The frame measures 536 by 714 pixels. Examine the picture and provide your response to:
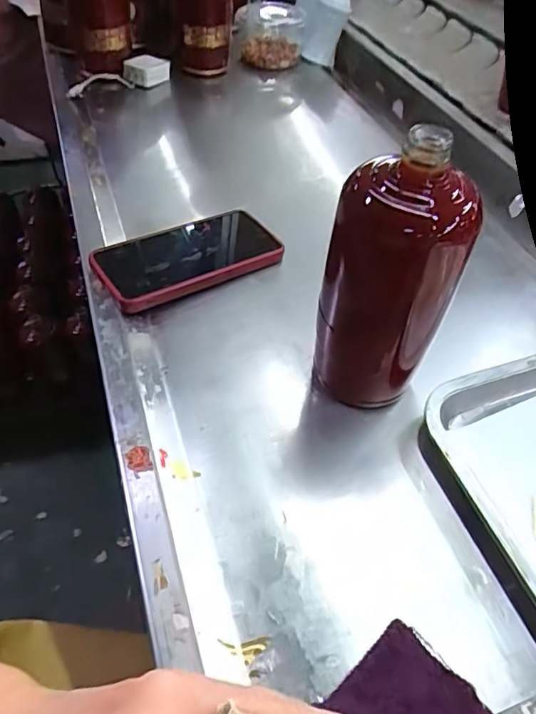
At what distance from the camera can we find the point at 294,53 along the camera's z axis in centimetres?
94.3

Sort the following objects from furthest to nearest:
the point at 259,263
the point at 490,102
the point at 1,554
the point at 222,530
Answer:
1. the point at 1,554
2. the point at 490,102
3. the point at 259,263
4. the point at 222,530

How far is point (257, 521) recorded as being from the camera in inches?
13.25

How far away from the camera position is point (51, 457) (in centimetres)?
114.6

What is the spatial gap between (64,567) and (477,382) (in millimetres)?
876

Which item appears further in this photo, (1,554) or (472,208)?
(1,554)

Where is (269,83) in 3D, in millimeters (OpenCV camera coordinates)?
(2, -464, 909)

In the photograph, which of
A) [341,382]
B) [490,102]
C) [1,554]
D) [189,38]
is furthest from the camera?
[1,554]

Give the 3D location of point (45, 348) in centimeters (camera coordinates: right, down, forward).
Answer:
(-42.6, -1.6, 103.0)

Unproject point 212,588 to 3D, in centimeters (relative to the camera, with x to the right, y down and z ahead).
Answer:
(-3.2, 13.3, 30.8)

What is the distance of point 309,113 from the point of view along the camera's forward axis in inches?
36.89

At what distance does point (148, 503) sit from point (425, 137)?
26.9 cm

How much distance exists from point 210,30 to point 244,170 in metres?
0.259

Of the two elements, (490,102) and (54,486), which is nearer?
(490,102)

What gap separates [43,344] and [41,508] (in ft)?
1.092

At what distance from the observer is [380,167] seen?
0.314 metres

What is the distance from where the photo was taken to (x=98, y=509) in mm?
1062

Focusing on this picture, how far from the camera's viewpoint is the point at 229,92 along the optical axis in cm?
88.5

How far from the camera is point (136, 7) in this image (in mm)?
859

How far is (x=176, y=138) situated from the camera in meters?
0.884

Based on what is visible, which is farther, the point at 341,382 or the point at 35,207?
the point at 35,207

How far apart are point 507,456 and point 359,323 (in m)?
0.138

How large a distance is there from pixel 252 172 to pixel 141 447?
2.596 feet
